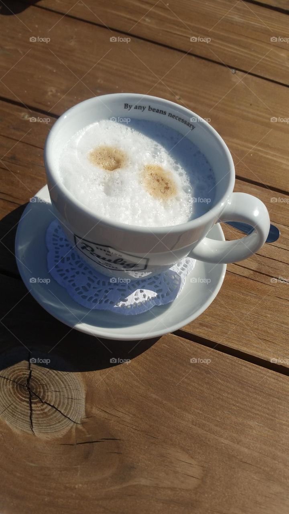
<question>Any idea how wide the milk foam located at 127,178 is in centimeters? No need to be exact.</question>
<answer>8 cm.</answer>
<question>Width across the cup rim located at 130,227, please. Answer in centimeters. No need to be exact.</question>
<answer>10 cm.</answer>
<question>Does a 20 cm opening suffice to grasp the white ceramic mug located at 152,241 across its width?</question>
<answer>Yes.</answer>
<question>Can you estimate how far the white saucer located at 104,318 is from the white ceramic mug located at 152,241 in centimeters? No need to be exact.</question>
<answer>7 cm.</answer>
